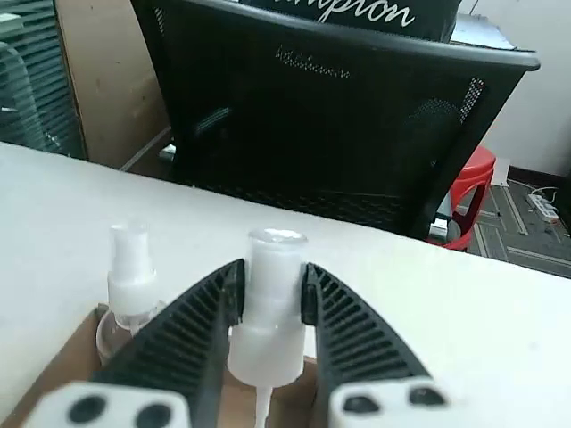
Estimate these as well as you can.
pixel (143, 362) observed depth (mm)	87
farther item, pixel (331, 165) vs pixel (293, 71)	pixel (331, 165)
pixel (420, 218) depth (from camera) (mm)	611
farther from viewpoint pixel (113, 366) vs pixel (79, 227)	pixel (79, 227)
pixel (215, 325) depth from viewpoint (mm)	103
3D dist pixel (420, 218) to pixel (215, 325) (mm)	551
